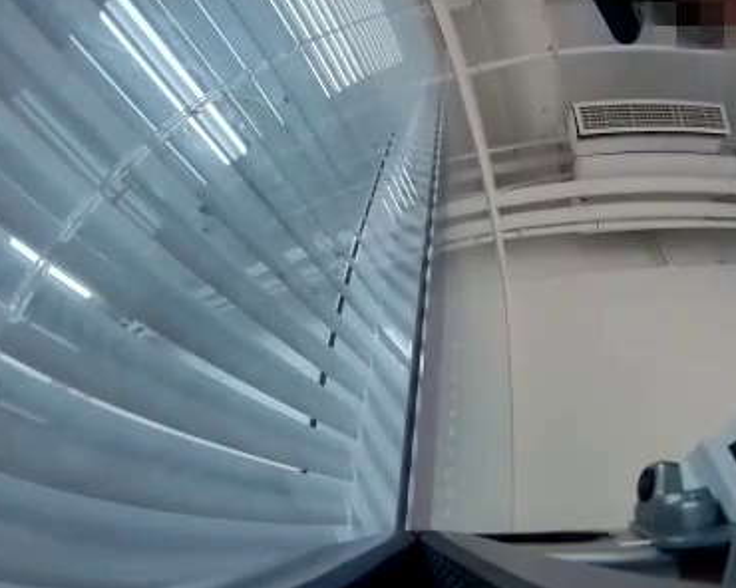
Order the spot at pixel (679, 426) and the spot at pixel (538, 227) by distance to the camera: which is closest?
the spot at pixel (679, 426)
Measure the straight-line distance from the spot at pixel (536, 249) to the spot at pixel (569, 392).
1.07 m
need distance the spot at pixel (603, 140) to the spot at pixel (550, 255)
0.80 m
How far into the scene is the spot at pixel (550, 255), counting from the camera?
1.87 m
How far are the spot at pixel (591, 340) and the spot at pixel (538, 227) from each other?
0.71 m
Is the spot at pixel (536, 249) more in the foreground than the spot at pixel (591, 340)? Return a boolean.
false
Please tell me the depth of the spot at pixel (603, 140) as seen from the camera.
1.39 m
